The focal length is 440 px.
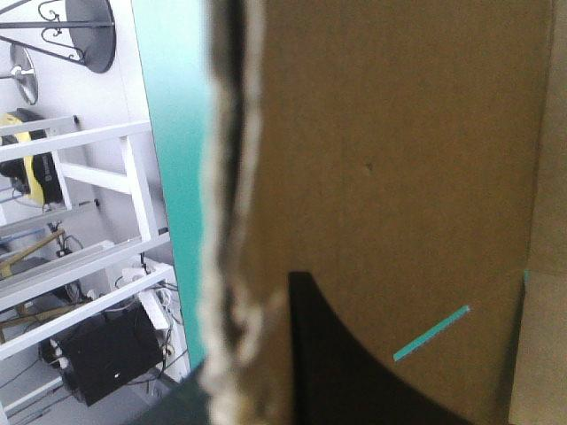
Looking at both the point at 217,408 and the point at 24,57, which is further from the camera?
the point at 24,57

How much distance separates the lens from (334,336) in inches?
3.29

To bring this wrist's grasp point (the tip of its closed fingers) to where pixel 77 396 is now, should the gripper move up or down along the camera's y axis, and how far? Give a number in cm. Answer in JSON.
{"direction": "down", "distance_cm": 87.4}

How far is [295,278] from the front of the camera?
0.367ft

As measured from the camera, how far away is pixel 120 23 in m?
1.869

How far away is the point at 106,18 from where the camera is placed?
185.2 centimetres

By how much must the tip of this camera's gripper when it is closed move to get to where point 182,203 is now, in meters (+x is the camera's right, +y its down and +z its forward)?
(-0.127, -0.015, 0.444)

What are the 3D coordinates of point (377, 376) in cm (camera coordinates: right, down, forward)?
(1.5, 3.0, 7.0)

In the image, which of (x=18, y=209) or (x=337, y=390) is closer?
(x=337, y=390)

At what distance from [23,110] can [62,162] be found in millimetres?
856

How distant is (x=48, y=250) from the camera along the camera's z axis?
3390mm

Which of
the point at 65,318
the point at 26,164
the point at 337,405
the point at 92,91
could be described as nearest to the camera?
the point at 337,405

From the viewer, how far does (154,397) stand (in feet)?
8.192

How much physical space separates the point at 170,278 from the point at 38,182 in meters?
1.390

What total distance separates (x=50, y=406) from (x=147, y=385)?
19.23 inches

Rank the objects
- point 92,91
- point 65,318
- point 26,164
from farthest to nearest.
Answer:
point 26,164, point 92,91, point 65,318

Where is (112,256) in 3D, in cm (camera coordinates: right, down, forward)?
(-74.4, 29.0, 194.6)

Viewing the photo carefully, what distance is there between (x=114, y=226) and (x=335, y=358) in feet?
8.605

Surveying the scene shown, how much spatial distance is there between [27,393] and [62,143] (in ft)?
4.844

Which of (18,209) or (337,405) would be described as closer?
(337,405)

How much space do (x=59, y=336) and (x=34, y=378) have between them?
69.0 cm

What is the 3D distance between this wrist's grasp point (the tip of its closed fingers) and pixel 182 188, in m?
0.453

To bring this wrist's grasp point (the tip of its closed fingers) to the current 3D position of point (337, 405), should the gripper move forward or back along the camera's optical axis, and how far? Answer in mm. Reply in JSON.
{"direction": "back", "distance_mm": 58}

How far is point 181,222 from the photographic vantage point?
58.2cm

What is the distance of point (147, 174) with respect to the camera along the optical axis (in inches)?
80.57

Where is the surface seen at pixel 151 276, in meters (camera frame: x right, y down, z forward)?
(-0.588, 0.391, 1.998)

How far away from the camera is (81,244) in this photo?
9.780 feet
